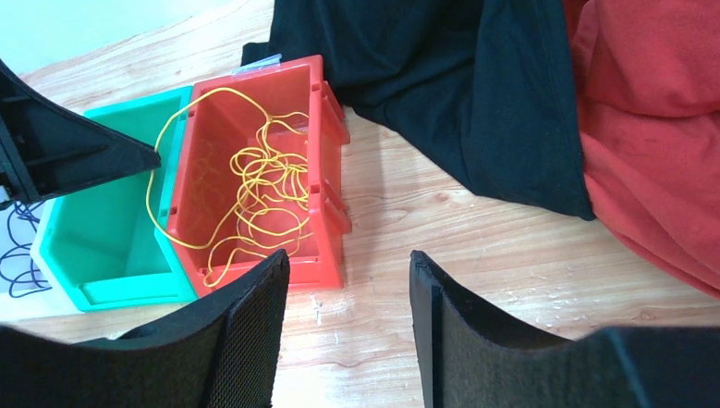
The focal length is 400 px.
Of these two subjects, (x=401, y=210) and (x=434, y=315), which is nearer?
(x=434, y=315)

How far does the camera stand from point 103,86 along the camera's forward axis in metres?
0.526

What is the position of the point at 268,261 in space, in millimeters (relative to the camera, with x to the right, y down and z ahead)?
(-29, 18, 128)

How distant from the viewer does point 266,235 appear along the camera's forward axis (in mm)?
348

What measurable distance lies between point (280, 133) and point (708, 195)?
0.335 m

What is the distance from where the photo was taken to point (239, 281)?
0.110 m

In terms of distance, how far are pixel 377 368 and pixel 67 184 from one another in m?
0.247

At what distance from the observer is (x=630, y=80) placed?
24.2cm

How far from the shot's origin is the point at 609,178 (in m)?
0.228

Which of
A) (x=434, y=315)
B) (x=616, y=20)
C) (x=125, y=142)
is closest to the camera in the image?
(x=434, y=315)

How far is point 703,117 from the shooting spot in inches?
10.76

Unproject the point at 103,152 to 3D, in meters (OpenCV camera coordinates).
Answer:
(-0.178, -0.036, 0.277)

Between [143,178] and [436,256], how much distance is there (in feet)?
1.062

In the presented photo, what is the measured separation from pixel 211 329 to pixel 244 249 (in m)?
0.281

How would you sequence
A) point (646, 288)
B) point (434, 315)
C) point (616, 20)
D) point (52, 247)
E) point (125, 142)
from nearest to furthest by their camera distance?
1. point (434, 315)
2. point (616, 20)
3. point (646, 288)
4. point (125, 142)
5. point (52, 247)

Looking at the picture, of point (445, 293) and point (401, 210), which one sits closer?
point (445, 293)

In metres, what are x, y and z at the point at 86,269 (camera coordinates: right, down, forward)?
(-0.245, 0.059, 0.356)

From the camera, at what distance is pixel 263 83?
33.7cm

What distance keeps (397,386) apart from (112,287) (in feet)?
0.804

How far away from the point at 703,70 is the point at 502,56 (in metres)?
0.114

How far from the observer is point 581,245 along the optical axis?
0.281 meters

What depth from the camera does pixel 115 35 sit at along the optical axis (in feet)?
1.814

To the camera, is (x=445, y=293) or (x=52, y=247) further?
(x=52, y=247)
